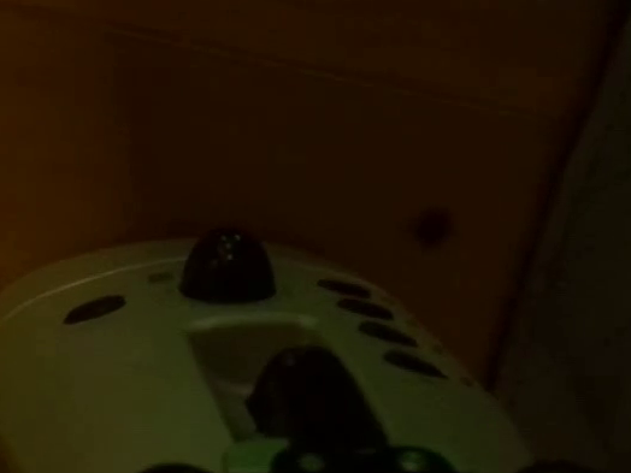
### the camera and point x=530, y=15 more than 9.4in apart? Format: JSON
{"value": true}

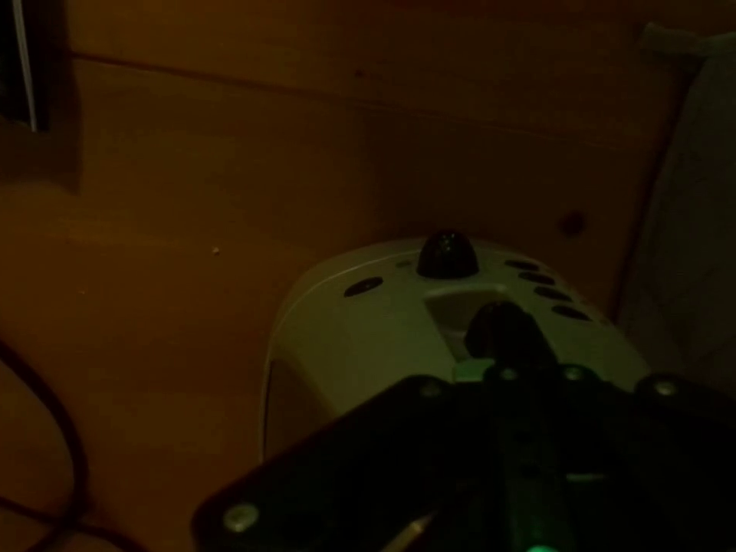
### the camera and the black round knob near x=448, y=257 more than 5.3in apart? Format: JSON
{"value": true}

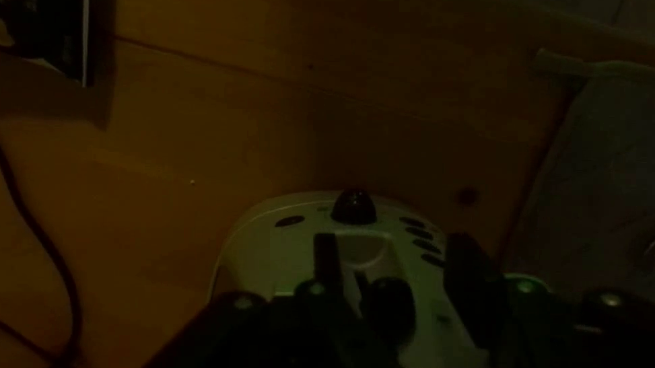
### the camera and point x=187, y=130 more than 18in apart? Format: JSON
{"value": false}

